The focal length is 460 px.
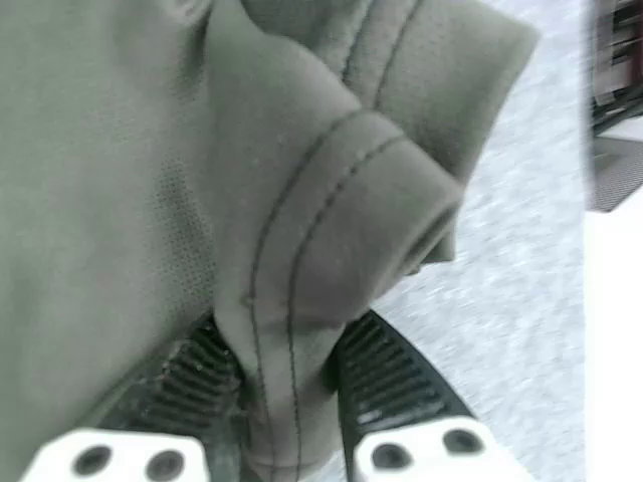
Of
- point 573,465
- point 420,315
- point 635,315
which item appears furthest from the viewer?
point 635,315

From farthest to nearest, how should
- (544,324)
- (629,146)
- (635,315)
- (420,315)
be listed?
(629,146) → (635,315) → (544,324) → (420,315)

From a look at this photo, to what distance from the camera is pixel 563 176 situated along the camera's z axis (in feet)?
0.855

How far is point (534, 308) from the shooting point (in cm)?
28.8

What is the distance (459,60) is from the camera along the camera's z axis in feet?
0.400

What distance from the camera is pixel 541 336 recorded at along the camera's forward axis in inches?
11.88

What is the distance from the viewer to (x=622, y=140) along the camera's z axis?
43.71 inches

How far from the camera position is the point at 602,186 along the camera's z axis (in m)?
0.980

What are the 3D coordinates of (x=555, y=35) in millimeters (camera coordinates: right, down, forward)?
(114, -96, 219)

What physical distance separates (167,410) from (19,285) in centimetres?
7.4

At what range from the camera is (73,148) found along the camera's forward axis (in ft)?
0.421

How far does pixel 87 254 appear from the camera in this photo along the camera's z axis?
13.4 centimetres

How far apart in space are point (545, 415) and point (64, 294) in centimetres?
33.9

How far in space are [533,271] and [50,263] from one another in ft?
0.827

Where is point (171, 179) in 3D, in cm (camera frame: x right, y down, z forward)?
(-4.4, -1.7, 13.9)

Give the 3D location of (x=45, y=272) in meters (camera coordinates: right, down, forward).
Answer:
(-0.077, 0.011, 0.130)

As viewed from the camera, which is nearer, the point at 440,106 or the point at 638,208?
the point at 440,106

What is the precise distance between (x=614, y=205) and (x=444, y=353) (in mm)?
847

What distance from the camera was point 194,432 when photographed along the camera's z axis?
82 millimetres

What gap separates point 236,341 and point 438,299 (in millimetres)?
154

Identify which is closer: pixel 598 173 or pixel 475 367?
pixel 475 367

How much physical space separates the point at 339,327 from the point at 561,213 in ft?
0.703

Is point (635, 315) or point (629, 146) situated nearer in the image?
point (635, 315)
